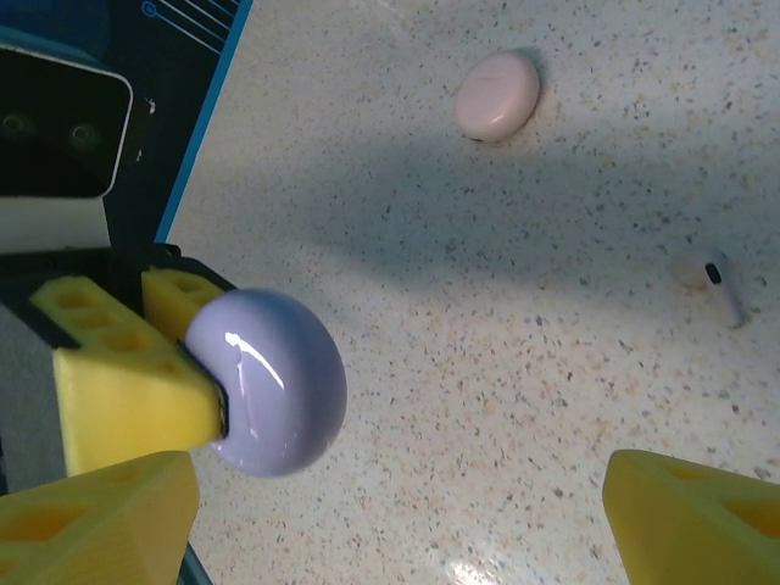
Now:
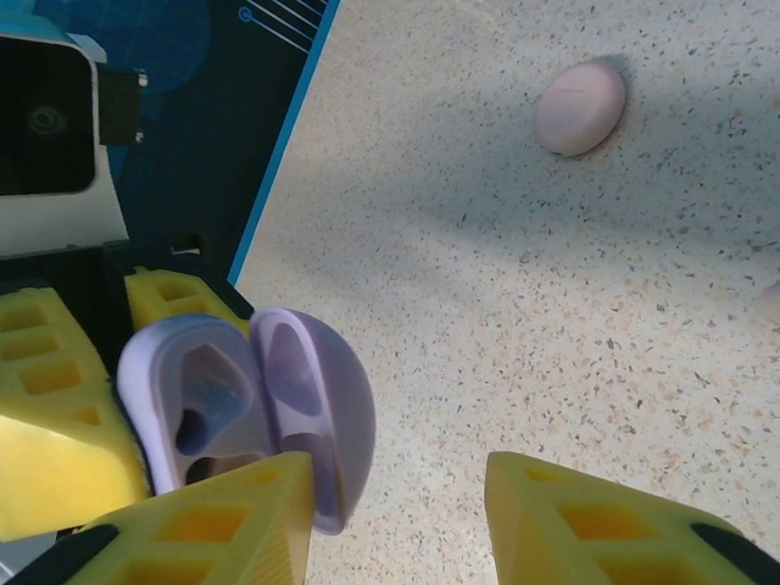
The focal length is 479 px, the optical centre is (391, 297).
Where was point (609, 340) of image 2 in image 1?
[538, 317]
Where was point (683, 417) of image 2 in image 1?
[611, 384]
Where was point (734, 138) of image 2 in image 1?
[639, 120]
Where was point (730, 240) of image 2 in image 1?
[642, 214]
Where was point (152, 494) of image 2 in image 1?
moved
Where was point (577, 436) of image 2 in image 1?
[511, 416]
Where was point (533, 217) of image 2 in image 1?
[457, 204]
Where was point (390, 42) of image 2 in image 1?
[307, 40]
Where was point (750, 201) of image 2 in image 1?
[657, 177]
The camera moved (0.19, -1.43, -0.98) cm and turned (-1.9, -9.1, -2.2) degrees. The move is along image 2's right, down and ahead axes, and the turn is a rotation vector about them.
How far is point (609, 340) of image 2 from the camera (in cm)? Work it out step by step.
In image 1: (538, 317)
Lens distortion: small
Without the rotation = (538, 317) rotated by (1.9, 9.1, 2.2) degrees = (625, 309)
Parallax in y = 309 - 340 = -31 px
Pixels from centre = 309 - 297 = 12 px
Depth = (focal length * move down - pixels from centre * move ahead) / parallax = (479 * (-1.43) - 12 * (-0.98)) / (-31) = (-684.97 - (-11.76)) / (-31) = -673.21 / (-31) = 21.7 cm
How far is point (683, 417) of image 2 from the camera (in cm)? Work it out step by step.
In image 1: (611, 384)
Lens distortion: small
Without the rotation = (611, 384) rotated by (1.9, 9.1, 2.2) degrees = (706, 386)
Parallax in y = 386 - 417 = -31 px
Pixels from centre = 386 - 297 = 89 px
Depth = (focal length * move down - pixels from centre * move ahead) / parallax = (479 * (-1.43) - 89 * (-0.98)) / (-31) = (-684.97 - (-87.22)) / (-31) = -597.75 / (-31) = 19.3 cm
